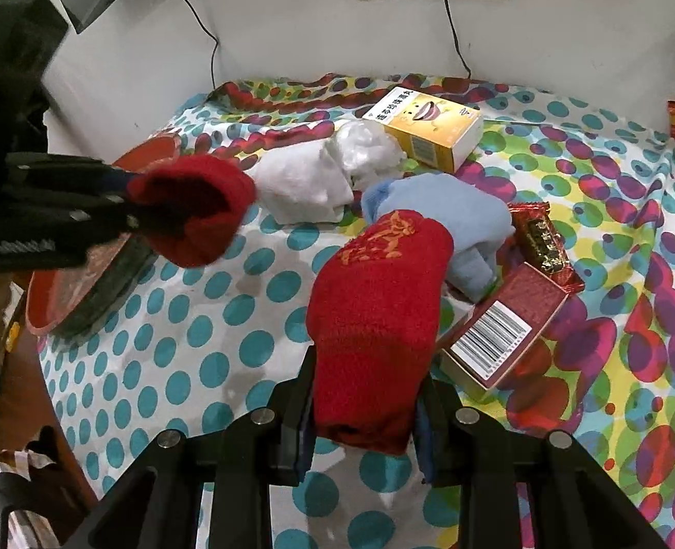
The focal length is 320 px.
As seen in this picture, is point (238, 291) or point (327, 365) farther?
point (238, 291)

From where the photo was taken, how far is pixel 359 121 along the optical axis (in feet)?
0.74

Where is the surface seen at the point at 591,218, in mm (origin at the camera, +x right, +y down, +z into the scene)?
(172, -39, 162)

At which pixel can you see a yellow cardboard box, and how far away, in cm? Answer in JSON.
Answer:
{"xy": [432, 126], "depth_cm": 20.9}

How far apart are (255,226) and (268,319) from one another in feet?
0.29

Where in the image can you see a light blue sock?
[458, 229]

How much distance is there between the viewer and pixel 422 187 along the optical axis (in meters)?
0.16

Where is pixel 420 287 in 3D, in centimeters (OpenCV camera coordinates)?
(2.6, 0.4, 9.8)

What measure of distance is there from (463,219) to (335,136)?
0.14 m

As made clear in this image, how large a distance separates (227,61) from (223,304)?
42.2 centimetres

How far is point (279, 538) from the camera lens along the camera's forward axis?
118mm

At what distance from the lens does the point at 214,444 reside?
0.07m

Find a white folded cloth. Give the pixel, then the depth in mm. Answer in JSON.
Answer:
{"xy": [309, 183], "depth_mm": 192}

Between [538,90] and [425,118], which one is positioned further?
[538,90]

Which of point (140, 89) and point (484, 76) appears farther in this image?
point (140, 89)

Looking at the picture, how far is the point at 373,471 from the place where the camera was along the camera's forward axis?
0.421ft

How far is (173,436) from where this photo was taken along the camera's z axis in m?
0.07

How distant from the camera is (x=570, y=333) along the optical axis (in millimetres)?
130

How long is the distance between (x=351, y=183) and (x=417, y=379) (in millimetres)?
164

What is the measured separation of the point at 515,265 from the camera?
0.539 ft
